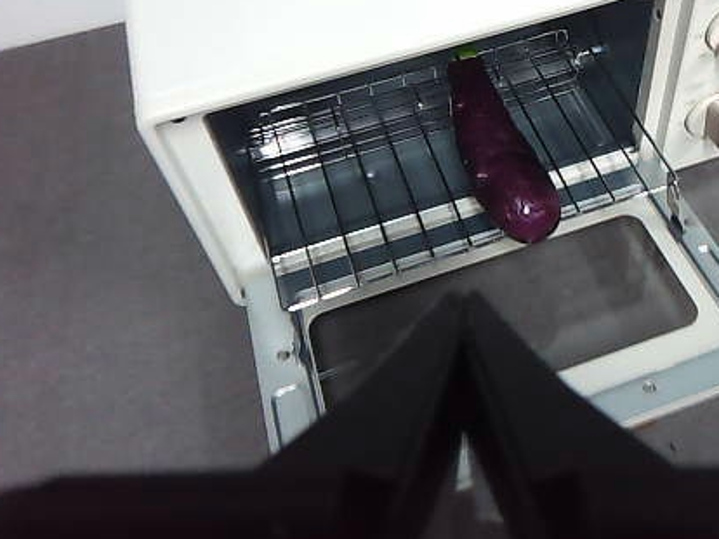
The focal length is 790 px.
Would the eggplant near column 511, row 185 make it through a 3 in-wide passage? Yes.
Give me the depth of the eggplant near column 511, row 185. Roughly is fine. ~44 cm.
